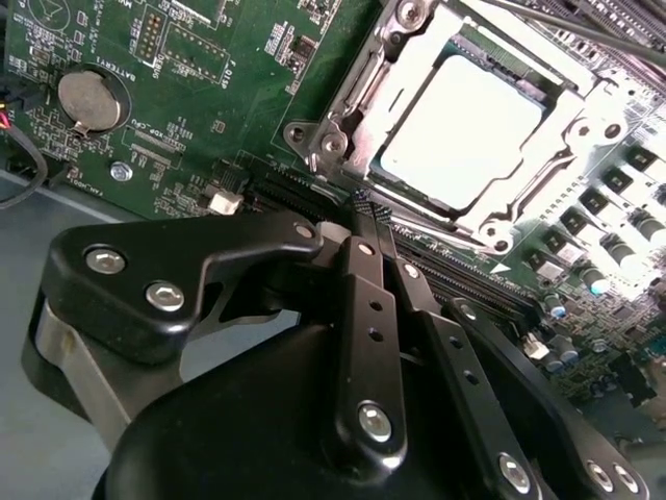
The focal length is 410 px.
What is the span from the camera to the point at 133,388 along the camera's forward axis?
0.065m

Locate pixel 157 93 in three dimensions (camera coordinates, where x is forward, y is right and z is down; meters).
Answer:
(0.140, -0.059, -0.053)

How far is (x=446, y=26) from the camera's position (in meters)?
0.119

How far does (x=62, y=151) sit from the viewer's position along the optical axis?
153mm

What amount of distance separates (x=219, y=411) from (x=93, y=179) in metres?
0.135

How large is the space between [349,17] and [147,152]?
0.086 m

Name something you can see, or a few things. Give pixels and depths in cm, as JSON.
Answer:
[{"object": "green motherboard", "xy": [209, 94], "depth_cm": 14.0}, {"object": "metal-framed socket", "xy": [354, 88], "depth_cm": 13.1}]

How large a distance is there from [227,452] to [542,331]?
161mm

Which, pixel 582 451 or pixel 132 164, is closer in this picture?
pixel 582 451

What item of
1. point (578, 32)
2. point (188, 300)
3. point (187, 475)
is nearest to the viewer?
point (187, 475)

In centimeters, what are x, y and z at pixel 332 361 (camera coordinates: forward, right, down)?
(7.6, 0.0, 2.1)

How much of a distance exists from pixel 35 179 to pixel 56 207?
16 millimetres

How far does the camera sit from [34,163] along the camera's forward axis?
14.6cm

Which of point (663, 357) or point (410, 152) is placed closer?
point (410, 152)

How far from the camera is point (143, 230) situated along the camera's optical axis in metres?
0.084

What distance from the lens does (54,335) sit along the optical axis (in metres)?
0.073

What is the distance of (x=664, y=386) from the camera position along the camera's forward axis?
19.6 cm

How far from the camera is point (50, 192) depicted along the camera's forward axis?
0.154 metres
